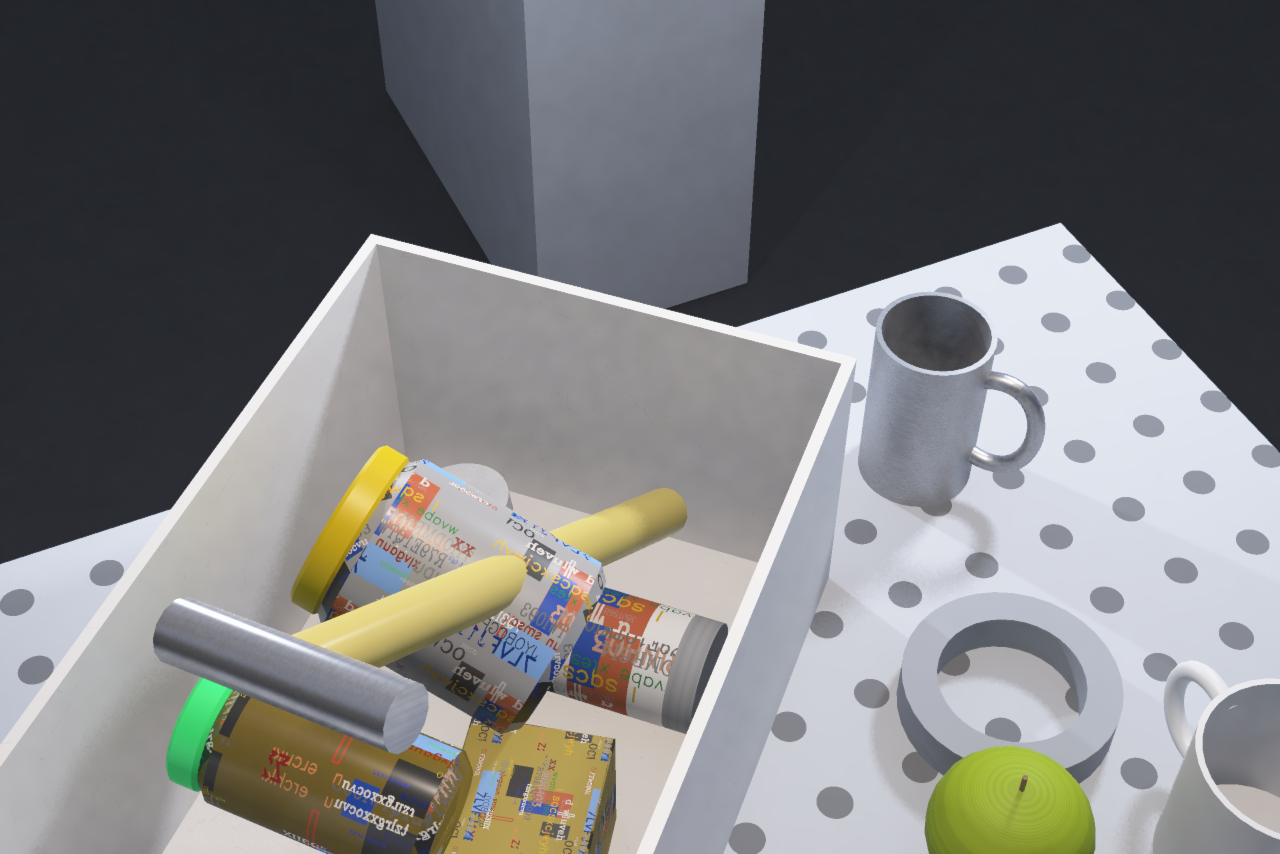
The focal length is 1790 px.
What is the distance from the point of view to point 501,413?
3.208 feet

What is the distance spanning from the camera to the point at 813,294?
7.899 ft

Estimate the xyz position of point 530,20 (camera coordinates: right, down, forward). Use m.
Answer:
(-0.121, -0.448, 1.968)

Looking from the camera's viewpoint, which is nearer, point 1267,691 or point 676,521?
point 1267,691

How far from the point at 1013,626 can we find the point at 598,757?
0.25 metres

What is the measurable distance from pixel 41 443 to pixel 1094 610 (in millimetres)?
1594

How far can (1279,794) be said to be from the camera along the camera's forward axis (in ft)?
2.90

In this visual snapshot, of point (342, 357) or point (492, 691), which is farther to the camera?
point (342, 357)

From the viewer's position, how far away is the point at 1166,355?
3.628 ft

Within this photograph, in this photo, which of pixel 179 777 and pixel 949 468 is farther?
pixel 949 468

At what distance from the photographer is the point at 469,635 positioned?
0.77 meters

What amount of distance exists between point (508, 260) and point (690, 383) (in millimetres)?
1470

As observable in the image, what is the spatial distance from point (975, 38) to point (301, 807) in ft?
7.59

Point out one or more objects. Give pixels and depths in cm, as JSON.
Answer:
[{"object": "jar", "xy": [316, 777], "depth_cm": 73.7}]

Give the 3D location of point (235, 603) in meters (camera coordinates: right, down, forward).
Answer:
(-0.197, 0.086, 0.870)

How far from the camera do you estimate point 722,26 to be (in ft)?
6.86

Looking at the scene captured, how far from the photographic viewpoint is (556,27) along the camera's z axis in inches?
78.33

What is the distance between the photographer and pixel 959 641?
939 mm
